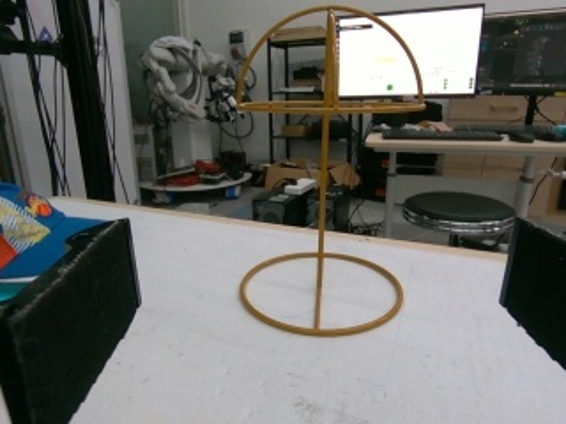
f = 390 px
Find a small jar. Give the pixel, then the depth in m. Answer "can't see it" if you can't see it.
can't see it
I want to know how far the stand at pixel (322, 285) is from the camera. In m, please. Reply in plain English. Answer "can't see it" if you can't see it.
From the lens, the stand at pixel (322, 285) is about 0.39 m away.
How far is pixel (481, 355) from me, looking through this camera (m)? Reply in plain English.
The estimated depth of pixel (481, 355) from the camera is 0.28 m.
